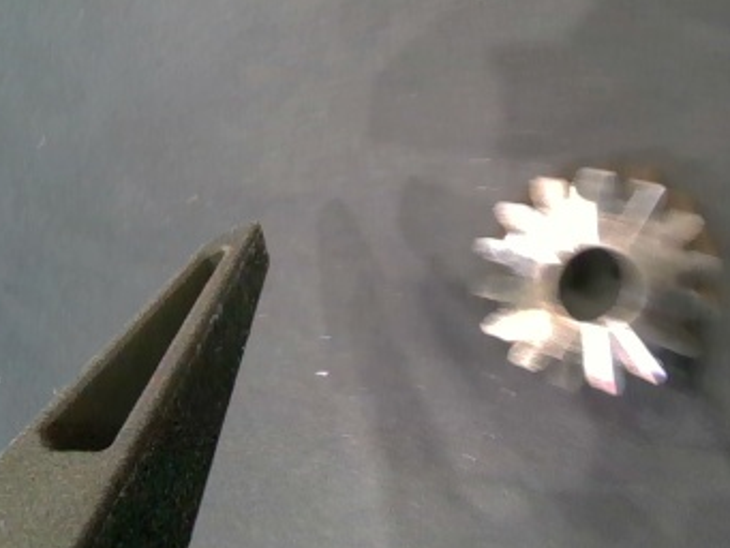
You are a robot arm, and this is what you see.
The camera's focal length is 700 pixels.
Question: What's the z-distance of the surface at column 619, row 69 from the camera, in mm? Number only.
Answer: 133

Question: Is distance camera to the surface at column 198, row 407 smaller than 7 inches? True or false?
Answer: True

